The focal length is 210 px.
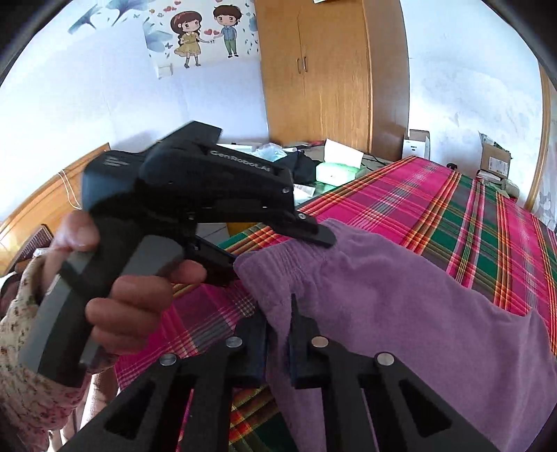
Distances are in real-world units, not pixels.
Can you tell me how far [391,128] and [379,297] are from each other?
1.191 meters

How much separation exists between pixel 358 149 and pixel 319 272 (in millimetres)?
998

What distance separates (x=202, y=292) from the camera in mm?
197

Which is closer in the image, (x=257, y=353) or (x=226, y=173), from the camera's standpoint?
(x=257, y=353)

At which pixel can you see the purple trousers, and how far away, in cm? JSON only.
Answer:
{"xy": [400, 306], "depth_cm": 13.9}

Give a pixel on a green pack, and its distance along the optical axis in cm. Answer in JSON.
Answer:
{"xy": [334, 170], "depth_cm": 58.1}

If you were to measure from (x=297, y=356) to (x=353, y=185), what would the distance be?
33.6 cm

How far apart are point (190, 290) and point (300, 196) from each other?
0.435 meters

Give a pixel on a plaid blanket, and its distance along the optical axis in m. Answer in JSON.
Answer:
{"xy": [452, 216], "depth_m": 0.253}

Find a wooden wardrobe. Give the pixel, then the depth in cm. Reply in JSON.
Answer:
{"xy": [331, 76], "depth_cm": 78.8}

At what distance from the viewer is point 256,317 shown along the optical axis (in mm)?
98

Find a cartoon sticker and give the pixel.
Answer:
(205, 31)

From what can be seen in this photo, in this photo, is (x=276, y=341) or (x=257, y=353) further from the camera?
(x=276, y=341)

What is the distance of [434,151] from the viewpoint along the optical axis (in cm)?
100.2

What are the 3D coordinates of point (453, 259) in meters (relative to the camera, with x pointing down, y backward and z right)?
(0.019, -0.190, 0.213)

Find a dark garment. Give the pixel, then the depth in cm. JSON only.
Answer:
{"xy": [296, 167], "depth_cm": 68.5}

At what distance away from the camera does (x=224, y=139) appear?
1.263 meters

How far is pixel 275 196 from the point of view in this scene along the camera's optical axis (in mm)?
121

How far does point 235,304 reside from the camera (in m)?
0.184

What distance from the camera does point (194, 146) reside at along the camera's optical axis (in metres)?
0.096

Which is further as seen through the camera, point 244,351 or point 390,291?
point 390,291

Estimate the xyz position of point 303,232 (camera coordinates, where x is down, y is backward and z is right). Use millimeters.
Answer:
(-8, -153, 20)

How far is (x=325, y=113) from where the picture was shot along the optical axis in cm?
95.5
